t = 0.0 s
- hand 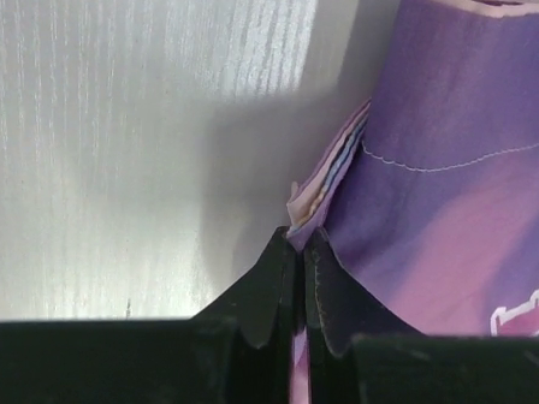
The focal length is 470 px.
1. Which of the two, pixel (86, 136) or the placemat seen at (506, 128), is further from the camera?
The placemat seen at (506, 128) is the more distant one.
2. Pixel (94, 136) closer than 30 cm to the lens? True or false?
true
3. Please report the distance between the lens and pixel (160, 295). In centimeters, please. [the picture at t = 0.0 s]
Estimated at 16 cm.
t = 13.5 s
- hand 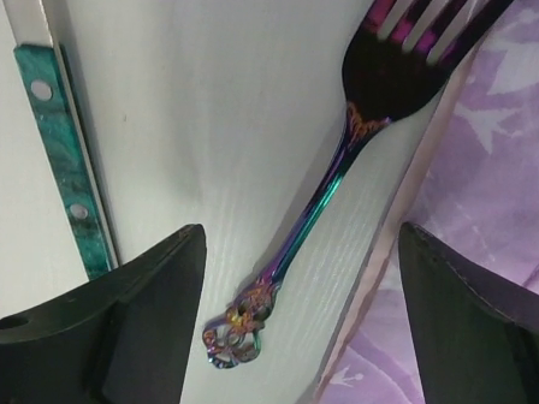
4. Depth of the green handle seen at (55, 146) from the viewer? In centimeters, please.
It's roughly 15 cm from the lens.
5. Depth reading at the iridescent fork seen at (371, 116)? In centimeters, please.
That's 13 cm.
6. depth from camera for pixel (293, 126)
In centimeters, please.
Approximately 14 cm.
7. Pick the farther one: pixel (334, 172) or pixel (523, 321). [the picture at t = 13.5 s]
Pixel (334, 172), by depth.
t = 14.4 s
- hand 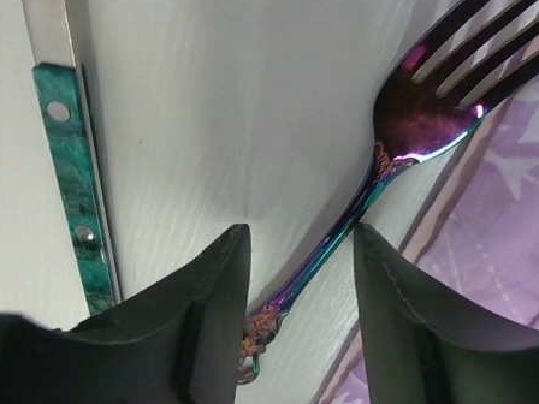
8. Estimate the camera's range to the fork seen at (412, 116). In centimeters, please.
About 12 cm from the camera.
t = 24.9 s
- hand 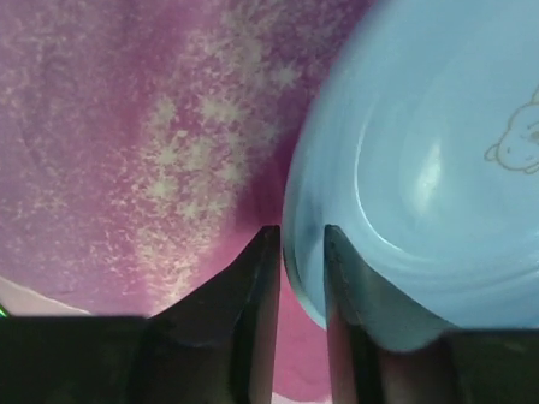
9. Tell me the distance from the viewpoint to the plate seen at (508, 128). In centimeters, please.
I'd estimate 15 cm.
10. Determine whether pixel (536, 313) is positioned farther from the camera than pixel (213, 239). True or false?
true
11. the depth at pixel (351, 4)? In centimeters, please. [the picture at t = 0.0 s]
Its depth is about 13 cm.
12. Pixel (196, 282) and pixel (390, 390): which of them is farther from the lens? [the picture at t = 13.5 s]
My answer is pixel (390, 390).
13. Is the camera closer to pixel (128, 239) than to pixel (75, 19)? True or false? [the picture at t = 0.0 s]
false
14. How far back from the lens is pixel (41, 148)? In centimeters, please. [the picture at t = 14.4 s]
Pixel (41, 148) sits about 16 cm away.
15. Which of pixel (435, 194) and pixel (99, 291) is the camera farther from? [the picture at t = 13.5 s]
Pixel (435, 194) is farther.
